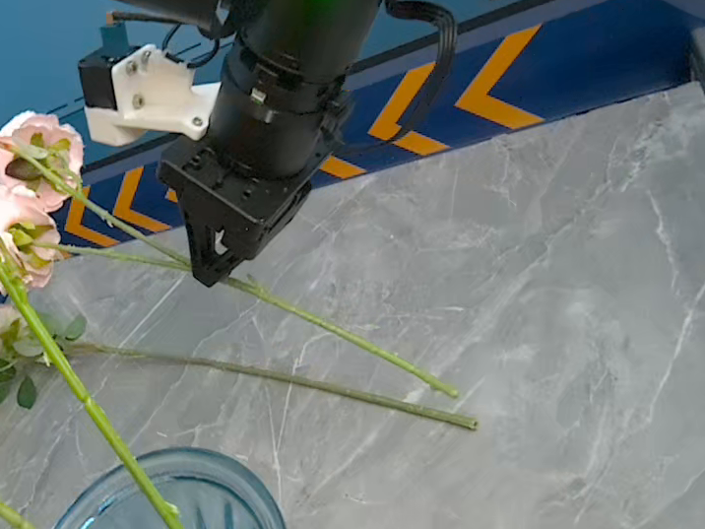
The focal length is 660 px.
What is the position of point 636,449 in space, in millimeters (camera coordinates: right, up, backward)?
(149, -101, -438)

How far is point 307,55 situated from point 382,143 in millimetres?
454

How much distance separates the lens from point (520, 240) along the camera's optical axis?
0.584 metres

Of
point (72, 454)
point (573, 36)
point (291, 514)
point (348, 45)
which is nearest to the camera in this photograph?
point (348, 45)

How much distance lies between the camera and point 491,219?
0.610m

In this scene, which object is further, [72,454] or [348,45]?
[72,454]

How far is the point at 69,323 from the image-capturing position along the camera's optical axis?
27.17 inches

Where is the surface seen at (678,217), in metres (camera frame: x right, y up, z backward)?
(0.204, 0.024, -0.557)

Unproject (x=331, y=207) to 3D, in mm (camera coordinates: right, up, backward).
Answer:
(-27, 51, -690)

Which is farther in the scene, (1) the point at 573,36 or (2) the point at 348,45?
(1) the point at 573,36

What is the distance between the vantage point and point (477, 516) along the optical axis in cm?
42.8

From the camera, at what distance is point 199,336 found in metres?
0.612

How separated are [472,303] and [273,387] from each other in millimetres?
158

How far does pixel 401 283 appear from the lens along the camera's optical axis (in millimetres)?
587

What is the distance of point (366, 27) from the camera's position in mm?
317

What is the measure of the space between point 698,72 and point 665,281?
0.224 meters

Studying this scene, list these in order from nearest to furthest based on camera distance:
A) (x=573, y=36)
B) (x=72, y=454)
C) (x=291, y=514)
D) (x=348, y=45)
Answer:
(x=348, y=45), (x=291, y=514), (x=72, y=454), (x=573, y=36)

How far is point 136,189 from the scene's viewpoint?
811 millimetres

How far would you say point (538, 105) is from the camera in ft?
2.434

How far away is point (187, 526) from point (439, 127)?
58.4cm

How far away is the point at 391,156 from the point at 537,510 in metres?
0.432

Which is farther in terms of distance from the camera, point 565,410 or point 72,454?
point 72,454
